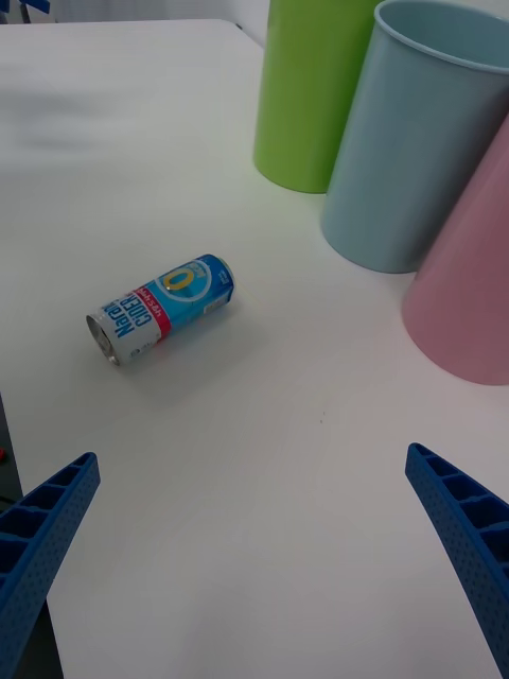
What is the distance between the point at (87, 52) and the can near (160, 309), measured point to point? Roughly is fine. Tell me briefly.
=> My estimate is 66 centimeters.
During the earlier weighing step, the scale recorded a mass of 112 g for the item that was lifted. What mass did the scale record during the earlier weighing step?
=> 112 g
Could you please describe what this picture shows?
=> A small drink can lies on its side on a white table near green, light blue-gray and pink containers, with two blue gripper fingers in the foreground.
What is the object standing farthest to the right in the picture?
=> It is a pink, smooth-sided container resembling a bin.
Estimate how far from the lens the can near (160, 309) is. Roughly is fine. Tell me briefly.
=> That's 36 centimeters.
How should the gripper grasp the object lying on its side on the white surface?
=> Gently around its middle, without crushing it.
